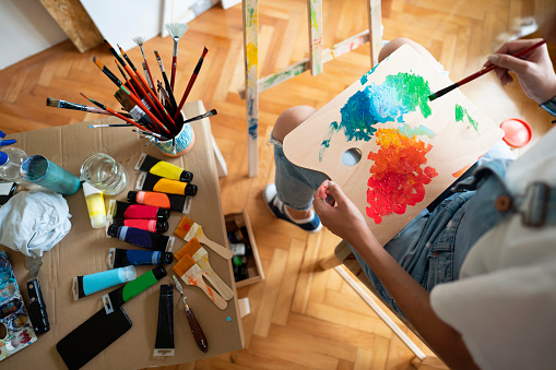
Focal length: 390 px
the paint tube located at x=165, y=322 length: 5.3 inches
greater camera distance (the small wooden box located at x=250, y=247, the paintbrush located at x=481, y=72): The small wooden box
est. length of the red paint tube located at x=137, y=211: 5.0 inches
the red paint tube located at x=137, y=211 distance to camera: 31.8 inches
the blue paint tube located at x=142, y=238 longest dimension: 5.1 inches
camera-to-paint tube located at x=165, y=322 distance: 29.1 inches
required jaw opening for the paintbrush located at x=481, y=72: 0.3 inches
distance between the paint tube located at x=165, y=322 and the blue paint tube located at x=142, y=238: 6.7 inches
